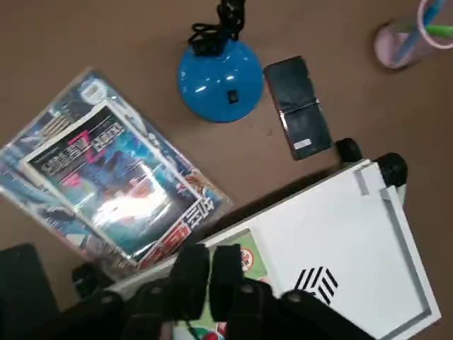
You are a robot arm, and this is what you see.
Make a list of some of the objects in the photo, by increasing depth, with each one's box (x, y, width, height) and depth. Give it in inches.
- green card: [173, 232, 94, 108], 13.1 in
- white box: [110, 160, 331, 179], 14.8 in
- comic book in plastic: [20, 101, 182, 163], 15.5 in
- comic book in plastic: [0, 70, 231, 210], 15.8 in
- black wallet: [0, 244, 60, 96], 15.8 in
- blue pen: [393, 0, 52, 63], 16.6 in
- blue lamp base: [178, 40, 85, 83], 17.6 in
- black wallet: [264, 56, 69, 104], 18.6 in

